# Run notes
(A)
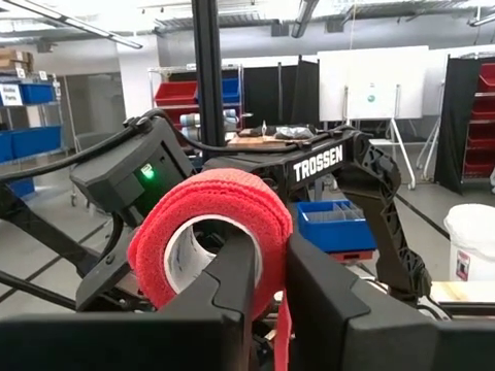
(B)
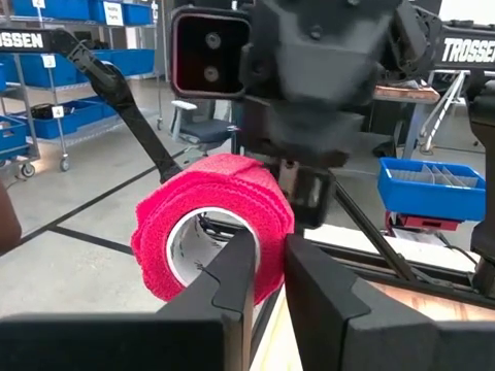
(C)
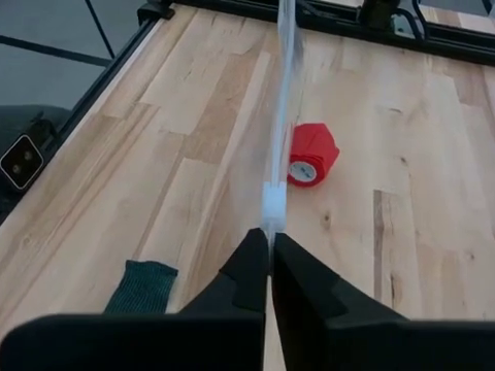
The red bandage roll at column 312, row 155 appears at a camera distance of 1.1 feet.
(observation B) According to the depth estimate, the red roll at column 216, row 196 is 0.3 feet from the camera.
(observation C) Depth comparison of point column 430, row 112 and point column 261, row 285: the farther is point column 430, row 112.
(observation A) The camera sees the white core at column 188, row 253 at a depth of 0.4 feet.
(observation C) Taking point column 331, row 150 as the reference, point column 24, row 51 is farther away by 4.7 feet.
